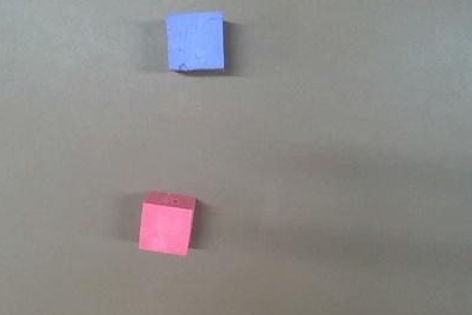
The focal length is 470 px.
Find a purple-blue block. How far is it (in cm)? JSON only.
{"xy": [194, 32], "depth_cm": 50.3}
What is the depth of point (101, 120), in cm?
58.9
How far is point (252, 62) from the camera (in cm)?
56.4
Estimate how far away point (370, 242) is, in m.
0.61
